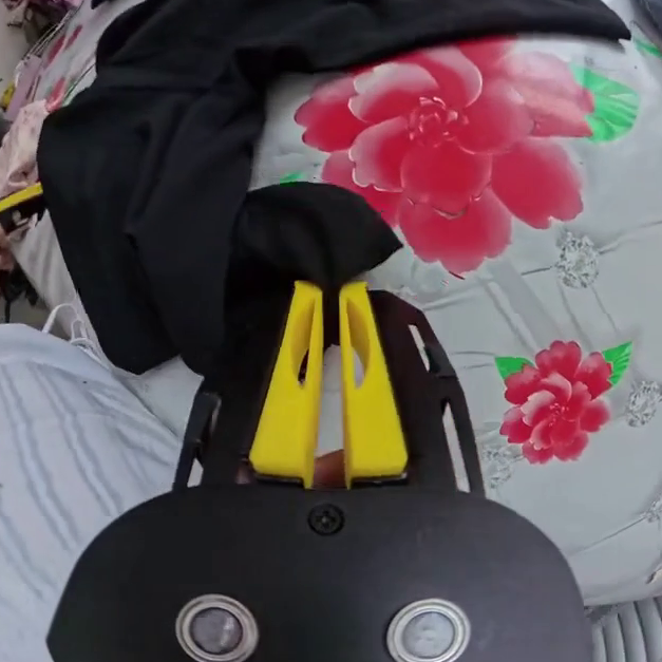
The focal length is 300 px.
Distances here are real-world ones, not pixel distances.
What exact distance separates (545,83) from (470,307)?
0.175 meters

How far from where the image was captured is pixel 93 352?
285 millimetres

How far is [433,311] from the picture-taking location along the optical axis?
18.0cm

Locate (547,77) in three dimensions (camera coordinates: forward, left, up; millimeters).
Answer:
(128, -161, 173)

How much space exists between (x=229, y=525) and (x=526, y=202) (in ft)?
0.688

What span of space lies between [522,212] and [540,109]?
0.265ft

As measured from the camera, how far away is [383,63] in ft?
0.538

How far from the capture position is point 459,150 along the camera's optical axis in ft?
0.526

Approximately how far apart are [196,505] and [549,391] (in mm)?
201

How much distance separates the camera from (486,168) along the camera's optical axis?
0.157m

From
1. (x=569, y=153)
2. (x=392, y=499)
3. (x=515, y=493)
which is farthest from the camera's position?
(x=515, y=493)

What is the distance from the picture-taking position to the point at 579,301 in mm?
150

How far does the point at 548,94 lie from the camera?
13.1cm

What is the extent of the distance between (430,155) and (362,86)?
0.078m

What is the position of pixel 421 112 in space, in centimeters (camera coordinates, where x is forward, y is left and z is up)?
(16.3, -6.5, 14.7)

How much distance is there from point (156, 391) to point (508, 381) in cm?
30.9

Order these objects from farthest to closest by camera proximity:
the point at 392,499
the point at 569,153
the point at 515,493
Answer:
the point at 515,493, the point at 569,153, the point at 392,499

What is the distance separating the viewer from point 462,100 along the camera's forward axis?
153 mm

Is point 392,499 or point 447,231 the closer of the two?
point 392,499

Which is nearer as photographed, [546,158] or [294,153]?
[546,158]

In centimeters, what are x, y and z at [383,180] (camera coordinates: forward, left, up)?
(17.8, -3.6, 9.9)

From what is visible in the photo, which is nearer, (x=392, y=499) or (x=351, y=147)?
(x=392, y=499)

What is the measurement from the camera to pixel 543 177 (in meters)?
0.146
